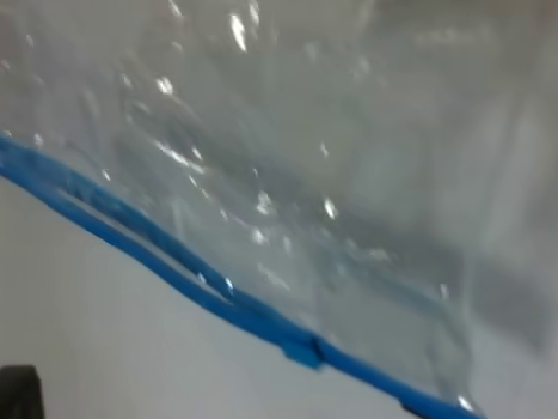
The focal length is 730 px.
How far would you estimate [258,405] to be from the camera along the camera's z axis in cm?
23.4

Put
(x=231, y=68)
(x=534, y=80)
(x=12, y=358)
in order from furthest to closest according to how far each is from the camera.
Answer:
(x=12, y=358)
(x=231, y=68)
(x=534, y=80)

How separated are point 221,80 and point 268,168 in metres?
0.04

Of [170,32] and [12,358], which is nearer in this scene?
[170,32]

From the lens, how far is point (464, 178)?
0.18 meters

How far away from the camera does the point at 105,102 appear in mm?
286

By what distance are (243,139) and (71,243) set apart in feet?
0.38

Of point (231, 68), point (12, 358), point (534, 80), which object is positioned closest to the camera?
point (534, 80)

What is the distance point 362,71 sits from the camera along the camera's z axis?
7.71 inches

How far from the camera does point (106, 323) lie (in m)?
0.30

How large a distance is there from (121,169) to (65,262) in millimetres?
61

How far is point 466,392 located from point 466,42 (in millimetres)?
85

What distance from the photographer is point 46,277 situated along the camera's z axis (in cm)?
32.8

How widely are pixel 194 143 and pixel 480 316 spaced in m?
0.12

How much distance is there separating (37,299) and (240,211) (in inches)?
5.70

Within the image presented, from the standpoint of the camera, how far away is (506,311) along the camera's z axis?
171 mm

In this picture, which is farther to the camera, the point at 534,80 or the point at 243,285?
the point at 243,285

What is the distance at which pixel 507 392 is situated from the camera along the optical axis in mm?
171

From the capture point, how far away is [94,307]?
11.87 inches

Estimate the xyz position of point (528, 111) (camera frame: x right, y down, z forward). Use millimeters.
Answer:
(57, -22, 165)

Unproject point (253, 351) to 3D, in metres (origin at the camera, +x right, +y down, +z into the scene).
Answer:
(-0.008, 0.046, 0.235)

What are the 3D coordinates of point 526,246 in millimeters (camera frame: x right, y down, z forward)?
(57, 8, 167)
